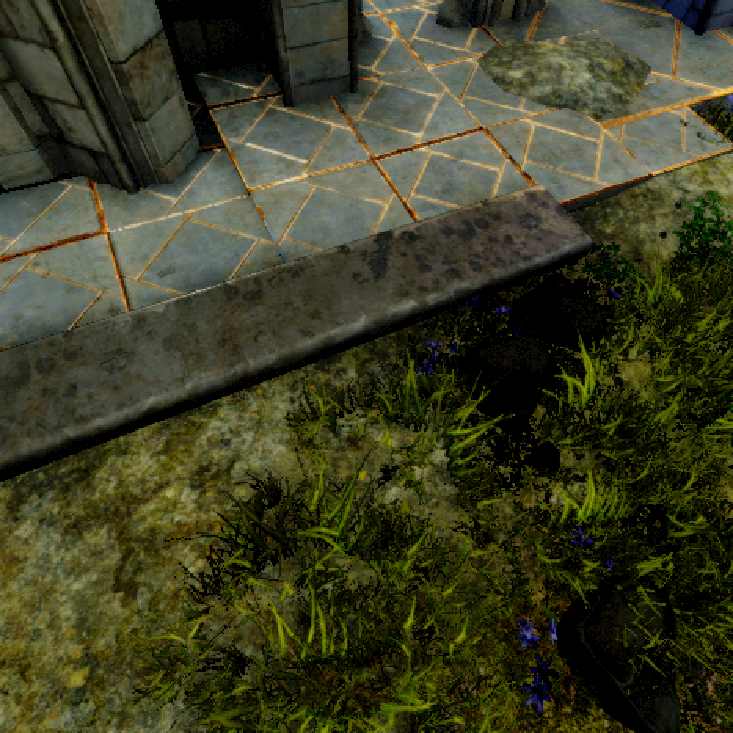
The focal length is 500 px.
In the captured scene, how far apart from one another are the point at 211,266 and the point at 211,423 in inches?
45.0

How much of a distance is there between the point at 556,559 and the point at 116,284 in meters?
3.23

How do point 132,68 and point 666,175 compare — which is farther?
point 666,175

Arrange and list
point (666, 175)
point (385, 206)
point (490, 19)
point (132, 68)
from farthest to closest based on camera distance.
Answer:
point (490, 19) > point (666, 175) > point (385, 206) > point (132, 68)

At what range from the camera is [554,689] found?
233 centimetres

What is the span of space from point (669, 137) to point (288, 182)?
11.8 ft

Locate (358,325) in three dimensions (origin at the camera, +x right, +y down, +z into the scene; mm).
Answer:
(-39, -269, 3259)

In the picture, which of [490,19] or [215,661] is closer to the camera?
[215,661]

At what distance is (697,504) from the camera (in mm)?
2880

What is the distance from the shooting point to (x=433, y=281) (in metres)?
3.44

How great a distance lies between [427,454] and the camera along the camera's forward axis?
9.30 feet

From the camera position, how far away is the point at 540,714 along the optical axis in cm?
228

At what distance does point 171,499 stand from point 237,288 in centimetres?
136

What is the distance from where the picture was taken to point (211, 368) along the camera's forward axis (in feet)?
10.2

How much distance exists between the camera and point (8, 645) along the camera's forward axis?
2.55 meters

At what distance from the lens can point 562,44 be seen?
515cm

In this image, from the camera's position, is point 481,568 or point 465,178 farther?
point 465,178

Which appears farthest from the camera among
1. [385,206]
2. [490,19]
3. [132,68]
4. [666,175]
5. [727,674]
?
[490,19]

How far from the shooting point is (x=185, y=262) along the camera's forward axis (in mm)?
3641

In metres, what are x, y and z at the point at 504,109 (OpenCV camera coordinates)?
(1.32, -2.45, 4.59)

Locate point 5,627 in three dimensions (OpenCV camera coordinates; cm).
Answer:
(-170, 123, 260)

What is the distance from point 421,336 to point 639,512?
176 centimetres

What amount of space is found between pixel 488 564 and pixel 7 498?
2.66m
